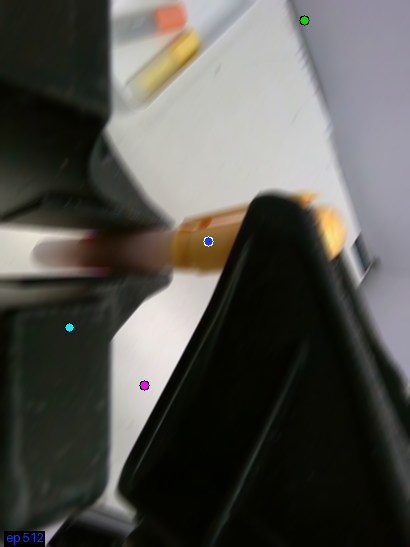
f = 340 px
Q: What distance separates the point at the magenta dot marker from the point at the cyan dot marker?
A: 0.462 m
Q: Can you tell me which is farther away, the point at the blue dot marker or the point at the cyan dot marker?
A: The point at the blue dot marker
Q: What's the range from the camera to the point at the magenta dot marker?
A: 0.461 m
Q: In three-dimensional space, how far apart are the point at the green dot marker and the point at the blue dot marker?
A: 0.613 m
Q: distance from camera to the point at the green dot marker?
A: 0.537 m
